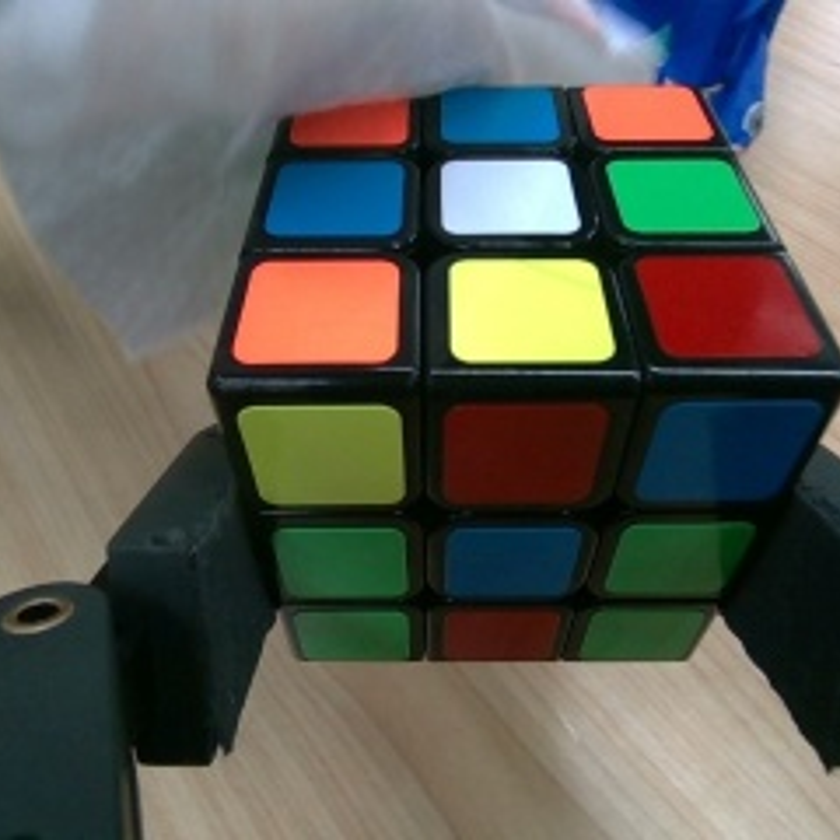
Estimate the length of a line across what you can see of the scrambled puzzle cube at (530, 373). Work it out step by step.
Real span ≈ 7.1 cm
Edge pixels: (530, 89), (530, 659)
Span in the image = 659 - 89 = 570 px
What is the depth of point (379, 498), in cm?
7.6
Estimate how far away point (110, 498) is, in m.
0.178
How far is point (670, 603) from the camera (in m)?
0.090
